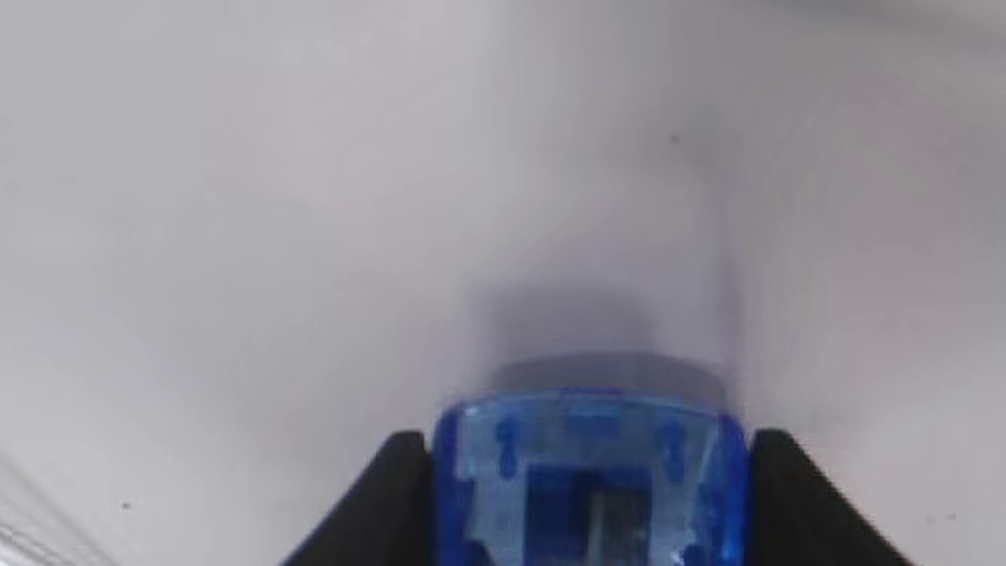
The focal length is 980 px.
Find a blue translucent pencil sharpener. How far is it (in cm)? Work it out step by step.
Position in the image: (591, 505)
Opposite edges: (437, 563), (741, 563)
Size in pixels = 741 - 437 = 304 px
Real size ~ 3.2 cm
Depth = focal length * real size / size in pixels = 980 * 3.2 / 304 = 10.3 cm
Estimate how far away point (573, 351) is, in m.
0.117
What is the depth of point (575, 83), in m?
0.103
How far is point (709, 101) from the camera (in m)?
0.104
